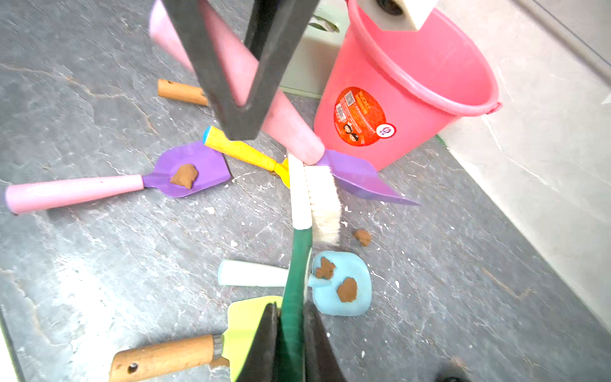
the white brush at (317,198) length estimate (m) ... 0.044
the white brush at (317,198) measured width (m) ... 0.016
